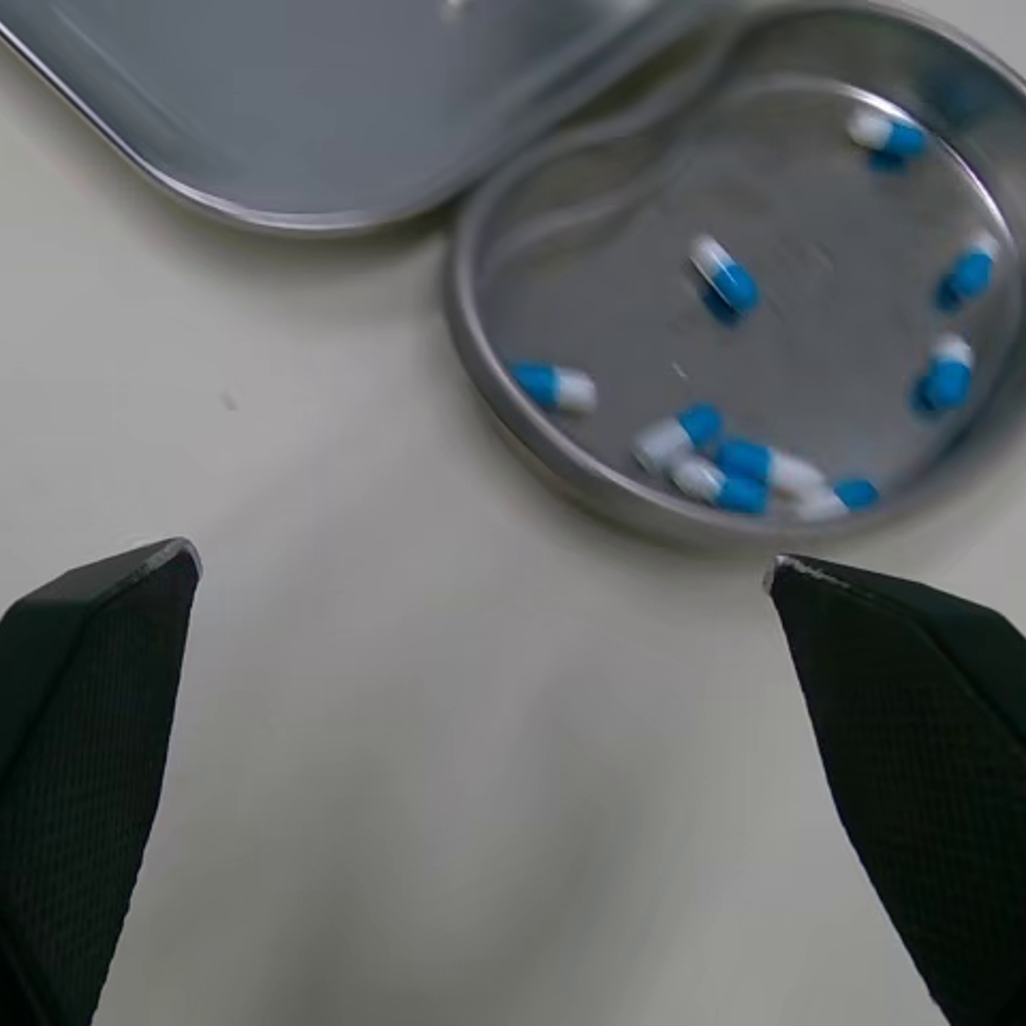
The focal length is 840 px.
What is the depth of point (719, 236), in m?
0.21
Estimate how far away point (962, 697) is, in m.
0.07
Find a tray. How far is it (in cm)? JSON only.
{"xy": [567, 272], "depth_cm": 20.1}
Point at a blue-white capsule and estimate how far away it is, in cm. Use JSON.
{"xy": [729, 278], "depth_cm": 20.3}
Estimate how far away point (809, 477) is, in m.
0.18
